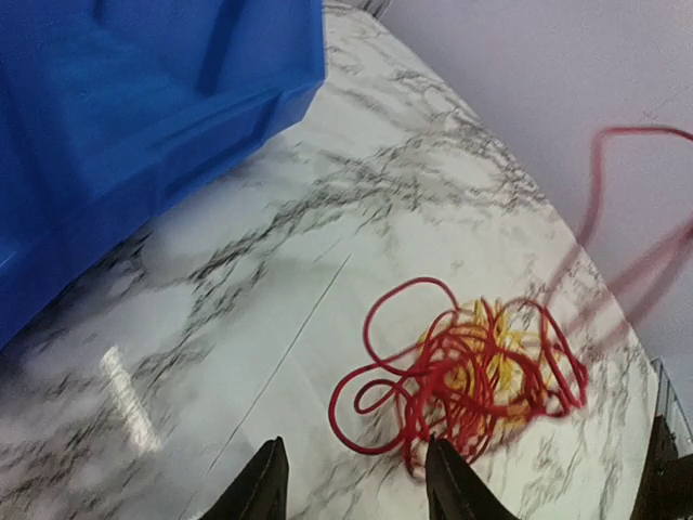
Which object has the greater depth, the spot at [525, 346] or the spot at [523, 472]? The spot at [525, 346], it's more distant.
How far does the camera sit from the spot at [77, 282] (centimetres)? Looks like 11.7 centimetres.
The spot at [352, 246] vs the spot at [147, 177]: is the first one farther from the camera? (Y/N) Y.
